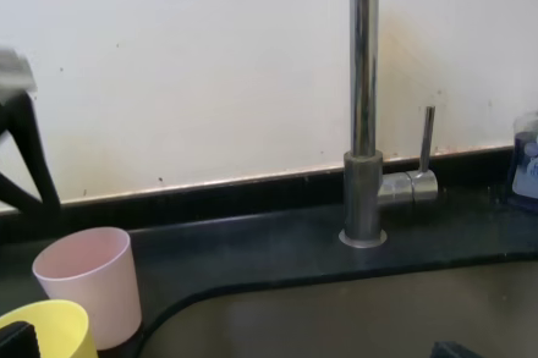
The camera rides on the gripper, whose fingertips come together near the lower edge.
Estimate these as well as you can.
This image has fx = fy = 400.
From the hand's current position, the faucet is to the right.
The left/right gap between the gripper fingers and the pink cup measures 0.107 meters to the left.
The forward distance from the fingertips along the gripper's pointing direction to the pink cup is 0.170 meters.
